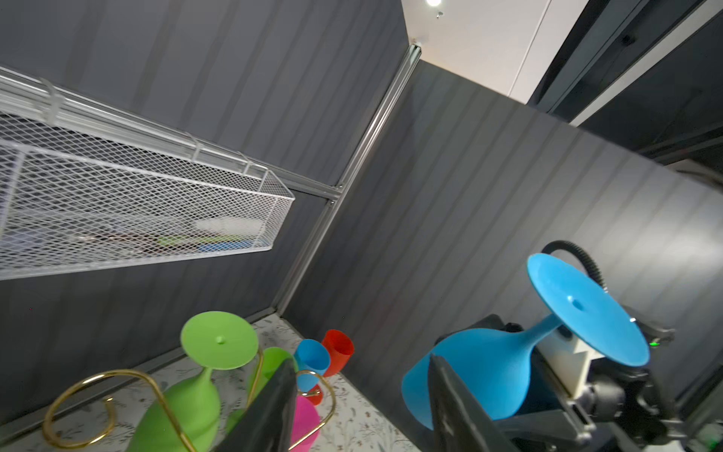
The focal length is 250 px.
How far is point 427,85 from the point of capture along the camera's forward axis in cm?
78.6

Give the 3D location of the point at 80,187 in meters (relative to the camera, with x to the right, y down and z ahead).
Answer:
(-0.248, -0.032, 0.223)

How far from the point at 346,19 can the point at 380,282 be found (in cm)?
65.5

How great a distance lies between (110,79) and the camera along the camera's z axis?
10.99 inches

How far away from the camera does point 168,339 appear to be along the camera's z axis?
1.912 ft

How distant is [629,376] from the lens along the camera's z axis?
26.4 centimetres

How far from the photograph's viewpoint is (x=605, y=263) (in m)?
0.635

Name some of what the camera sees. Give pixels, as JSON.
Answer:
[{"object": "blue glass", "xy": [481, 376]}, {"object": "green glass", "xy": [183, 407]}]

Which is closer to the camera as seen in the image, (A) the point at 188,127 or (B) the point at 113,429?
(A) the point at 188,127

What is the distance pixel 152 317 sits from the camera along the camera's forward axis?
19.98 inches

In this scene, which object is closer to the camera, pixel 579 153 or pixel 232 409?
pixel 232 409

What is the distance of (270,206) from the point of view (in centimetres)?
42.0

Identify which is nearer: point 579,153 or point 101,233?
point 101,233

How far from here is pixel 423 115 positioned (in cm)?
79.1

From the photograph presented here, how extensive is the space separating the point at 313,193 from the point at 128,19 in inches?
18.93

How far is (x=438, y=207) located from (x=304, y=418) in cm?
59.7

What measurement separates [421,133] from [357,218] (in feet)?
1.069

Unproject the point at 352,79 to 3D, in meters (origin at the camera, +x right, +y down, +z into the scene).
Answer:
(-0.023, -0.340, 0.627)
